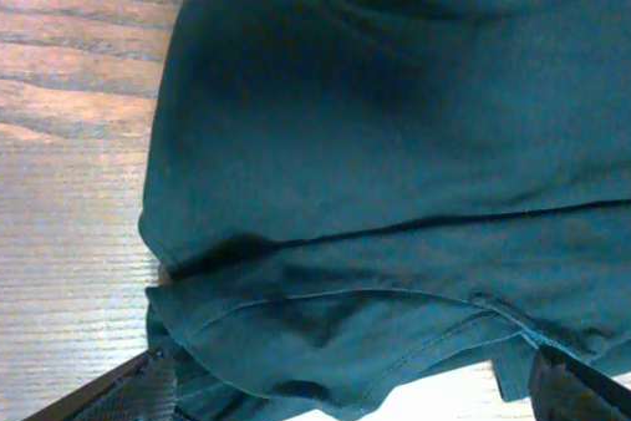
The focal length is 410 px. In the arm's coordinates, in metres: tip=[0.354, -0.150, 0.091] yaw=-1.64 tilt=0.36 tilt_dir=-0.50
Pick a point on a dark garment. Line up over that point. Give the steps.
Dark garment: at (443, 197)
Where the gripper would land: (311, 273)
Gap right in the picture ≈ 0.064 m
Gap up in the picture ≈ 0.034 m
Picture right, in the arm's axes = (cos(yaw), sin(yaw)) = (cos(-1.64), sin(-1.64)) = (-0.069, -0.998)
Picture up, in the arm's axes = (-sin(yaw), cos(yaw)) = (0.998, -0.069)
Move = gap right · picture right + gap up · picture up = 0.064 · (-0.069, -0.998) + 0.034 · (0.998, -0.069) = (0.030, -0.066) m
New position = tip + move = (0.354, -0.150) + (0.030, -0.066) = (0.384, -0.216) m
Distance to move = √(0.030² + (-0.066)²) = 0.072 m
Lined up to begin with (within 0.02 m)? 0.072 ≥ 0.02, so no
